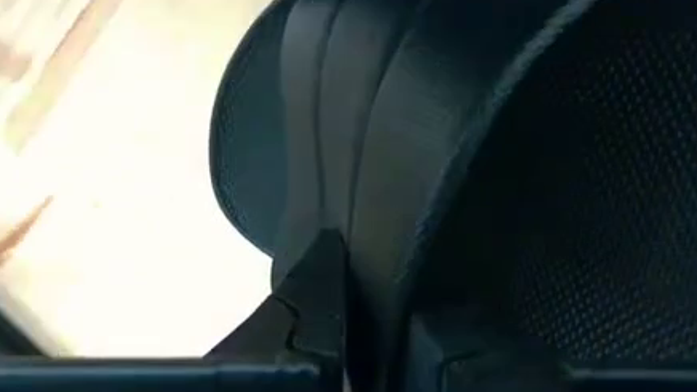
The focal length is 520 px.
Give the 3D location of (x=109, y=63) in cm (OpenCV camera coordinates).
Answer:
(-10.4, -5.8, 21.6)

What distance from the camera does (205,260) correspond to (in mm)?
240

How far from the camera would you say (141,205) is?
23.6cm

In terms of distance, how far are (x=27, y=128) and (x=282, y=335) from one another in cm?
22.5

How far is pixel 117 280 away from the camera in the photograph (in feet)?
0.823

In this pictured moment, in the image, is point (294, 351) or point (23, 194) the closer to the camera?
point (294, 351)

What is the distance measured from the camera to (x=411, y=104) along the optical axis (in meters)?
0.080

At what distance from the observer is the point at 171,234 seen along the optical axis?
0.239 meters

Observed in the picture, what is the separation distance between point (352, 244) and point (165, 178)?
0.528 ft

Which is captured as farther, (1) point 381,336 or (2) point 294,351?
(1) point 381,336

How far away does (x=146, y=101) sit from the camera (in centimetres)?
21.9

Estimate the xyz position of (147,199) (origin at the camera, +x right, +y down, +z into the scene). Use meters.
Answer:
(-0.093, 0.001, 0.235)

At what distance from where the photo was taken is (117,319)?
0.258 metres

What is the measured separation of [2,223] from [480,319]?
0.859 feet

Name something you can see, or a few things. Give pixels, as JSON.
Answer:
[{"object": "black slide", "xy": [569, 180]}]

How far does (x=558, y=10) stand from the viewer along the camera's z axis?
0.067 meters

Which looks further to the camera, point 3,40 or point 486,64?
point 3,40

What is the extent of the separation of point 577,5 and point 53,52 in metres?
0.223
